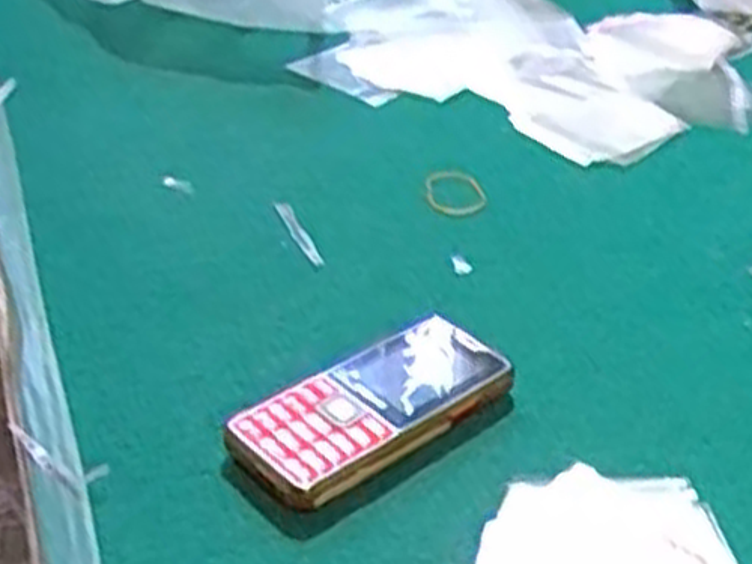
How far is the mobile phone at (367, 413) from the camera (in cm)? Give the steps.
Edge pixels: (249, 474), (496, 351)
True span parallel to the image plane: about 12.2 cm
Span in the image = sqrt((496 - 249)^2 + (474 - 351)^2) = 276 px
Focal length: about 1120 px
Distance from the camera = focal length * true span / span in the image = 1120 * 12.2 / 276 = 49.5 cm
